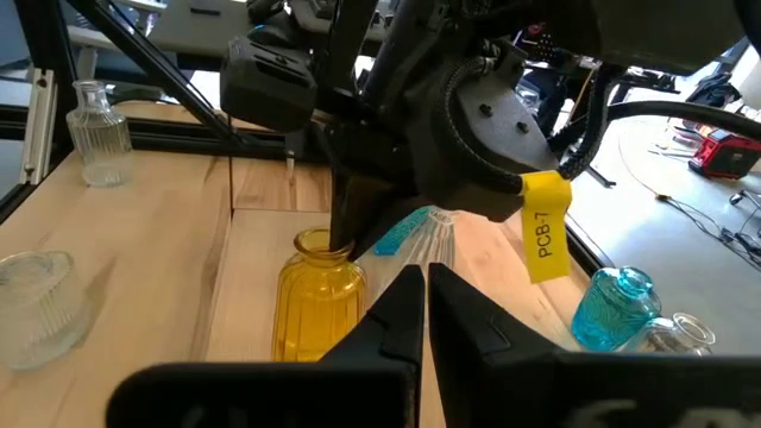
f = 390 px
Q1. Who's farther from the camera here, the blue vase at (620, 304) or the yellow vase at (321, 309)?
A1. Farther: the blue vase

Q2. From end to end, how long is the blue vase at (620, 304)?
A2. Best guess, 10.4 cm.

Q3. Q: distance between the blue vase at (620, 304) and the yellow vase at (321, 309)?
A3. About 33.2 cm.

